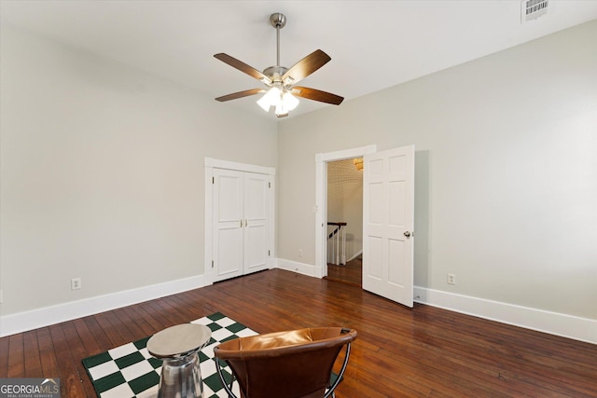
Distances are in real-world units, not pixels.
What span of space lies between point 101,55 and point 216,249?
3102mm

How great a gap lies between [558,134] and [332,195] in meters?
4.44

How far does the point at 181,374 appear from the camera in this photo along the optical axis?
140 cm

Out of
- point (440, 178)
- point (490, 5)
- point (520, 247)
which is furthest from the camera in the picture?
point (440, 178)

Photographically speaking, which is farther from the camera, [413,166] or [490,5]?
[413,166]

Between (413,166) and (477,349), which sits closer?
(477,349)

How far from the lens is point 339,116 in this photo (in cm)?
443

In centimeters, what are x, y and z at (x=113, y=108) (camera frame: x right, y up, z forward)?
(-239, 117, 318)

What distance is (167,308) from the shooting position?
10.4ft

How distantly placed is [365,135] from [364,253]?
1938 millimetres

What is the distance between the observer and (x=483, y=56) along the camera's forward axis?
3025 millimetres

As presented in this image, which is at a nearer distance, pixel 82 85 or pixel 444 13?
pixel 444 13

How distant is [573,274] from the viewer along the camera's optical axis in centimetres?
253

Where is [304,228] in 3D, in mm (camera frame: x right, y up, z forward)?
(120, -592, 4879)

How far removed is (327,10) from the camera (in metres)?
2.32

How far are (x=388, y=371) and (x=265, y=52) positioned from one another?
3.49m

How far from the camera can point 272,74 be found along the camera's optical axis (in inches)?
90.4

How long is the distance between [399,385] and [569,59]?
3606 mm

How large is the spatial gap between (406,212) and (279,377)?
2.82m

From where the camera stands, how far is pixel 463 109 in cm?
318

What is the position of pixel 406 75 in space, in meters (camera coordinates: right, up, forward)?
(1.52, 1.74, 3.47)

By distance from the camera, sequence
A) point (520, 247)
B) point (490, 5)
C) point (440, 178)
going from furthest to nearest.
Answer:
1. point (440, 178)
2. point (520, 247)
3. point (490, 5)

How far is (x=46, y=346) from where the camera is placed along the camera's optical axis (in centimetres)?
230
